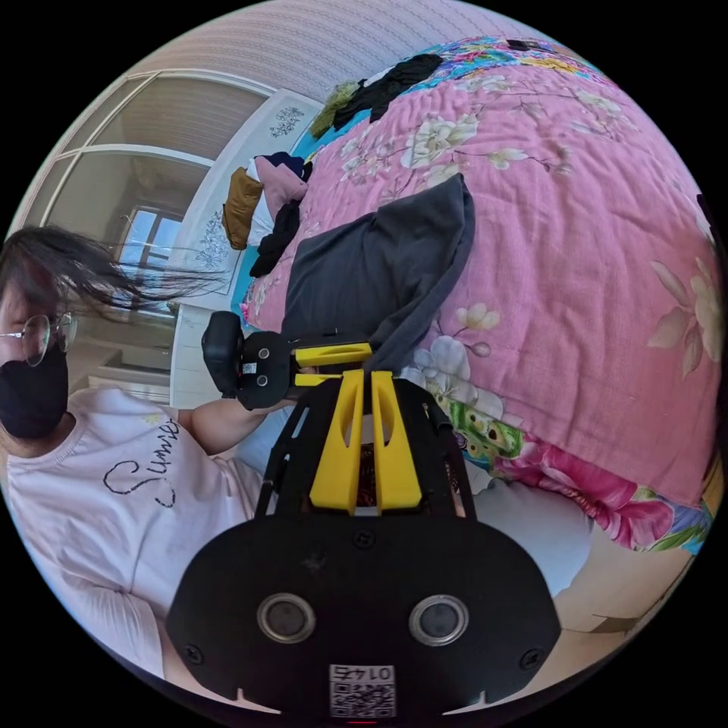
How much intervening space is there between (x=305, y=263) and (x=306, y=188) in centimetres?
45.9

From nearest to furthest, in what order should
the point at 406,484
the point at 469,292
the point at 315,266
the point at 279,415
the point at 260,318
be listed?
the point at 406,484
the point at 469,292
the point at 315,266
the point at 279,415
the point at 260,318

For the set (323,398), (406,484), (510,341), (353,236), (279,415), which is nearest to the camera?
(406,484)

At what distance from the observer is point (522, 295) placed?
0.148m

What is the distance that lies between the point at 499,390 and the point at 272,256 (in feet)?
2.279

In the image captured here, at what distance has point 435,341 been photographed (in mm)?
212

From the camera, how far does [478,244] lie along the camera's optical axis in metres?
0.175

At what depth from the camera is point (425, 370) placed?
22.7cm

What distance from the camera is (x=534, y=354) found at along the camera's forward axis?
142 millimetres

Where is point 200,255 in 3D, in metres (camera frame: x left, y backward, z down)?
(0.960, -0.908, -0.671)

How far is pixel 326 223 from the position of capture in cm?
41.8

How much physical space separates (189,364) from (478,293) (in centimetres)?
162.9

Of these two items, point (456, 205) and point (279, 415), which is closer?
point (456, 205)

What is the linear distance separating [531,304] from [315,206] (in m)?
0.604

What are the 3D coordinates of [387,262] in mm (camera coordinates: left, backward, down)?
(-29, -246, -136)

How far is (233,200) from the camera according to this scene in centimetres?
53.5

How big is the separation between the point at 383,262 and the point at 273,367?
191 millimetres

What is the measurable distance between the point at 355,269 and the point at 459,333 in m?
0.191

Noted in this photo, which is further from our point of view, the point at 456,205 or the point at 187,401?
the point at 187,401

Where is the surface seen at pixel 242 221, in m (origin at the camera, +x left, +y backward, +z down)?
(0.461, -0.602, -0.560)

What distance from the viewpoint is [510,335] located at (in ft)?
0.514

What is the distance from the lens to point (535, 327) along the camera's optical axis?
0.462 ft

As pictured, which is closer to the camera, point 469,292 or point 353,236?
point 469,292
